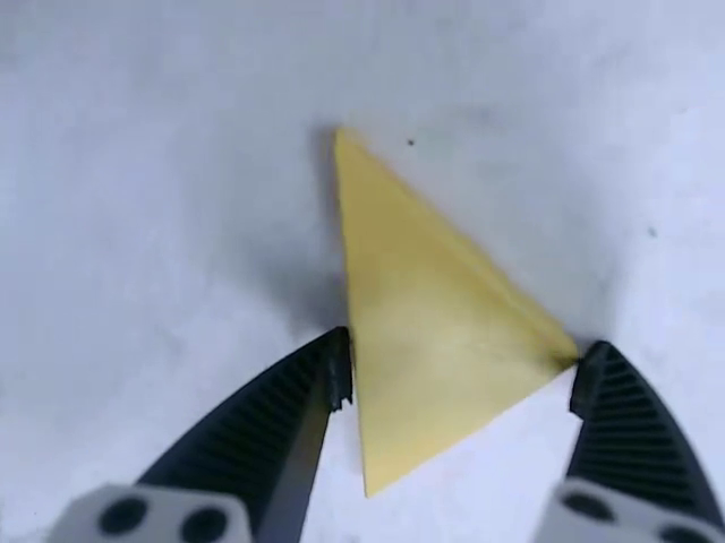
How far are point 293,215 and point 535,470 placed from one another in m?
0.096

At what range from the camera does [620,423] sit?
0.094 metres

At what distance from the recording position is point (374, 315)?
11.8 cm

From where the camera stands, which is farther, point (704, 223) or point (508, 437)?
point (508, 437)

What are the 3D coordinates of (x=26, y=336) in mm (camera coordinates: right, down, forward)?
(-94, 17, 138)

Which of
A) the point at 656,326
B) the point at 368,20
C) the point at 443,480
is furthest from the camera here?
the point at 443,480

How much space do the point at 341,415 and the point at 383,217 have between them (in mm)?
57

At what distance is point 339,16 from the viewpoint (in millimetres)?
96

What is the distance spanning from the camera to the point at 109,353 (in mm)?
138

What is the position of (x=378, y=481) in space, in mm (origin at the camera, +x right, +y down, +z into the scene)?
(1, 57, 140)

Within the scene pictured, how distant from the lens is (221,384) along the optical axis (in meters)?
0.139

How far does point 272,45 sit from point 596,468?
0.316ft

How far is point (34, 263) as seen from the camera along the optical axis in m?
0.127

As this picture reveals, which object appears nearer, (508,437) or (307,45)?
(307,45)

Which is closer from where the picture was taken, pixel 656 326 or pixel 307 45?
pixel 307 45

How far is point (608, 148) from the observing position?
10.2cm

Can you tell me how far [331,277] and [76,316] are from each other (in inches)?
2.72

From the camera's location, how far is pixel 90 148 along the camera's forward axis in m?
0.112

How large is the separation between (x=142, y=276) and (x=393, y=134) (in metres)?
0.071

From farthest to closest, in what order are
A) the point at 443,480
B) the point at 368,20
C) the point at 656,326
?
the point at 443,480
the point at 656,326
the point at 368,20

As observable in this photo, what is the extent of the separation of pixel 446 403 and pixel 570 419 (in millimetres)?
34

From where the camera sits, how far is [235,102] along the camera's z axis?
0.343 ft

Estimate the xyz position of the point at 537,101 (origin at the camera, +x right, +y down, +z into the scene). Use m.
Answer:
(0.031, -0.033, 0.099)
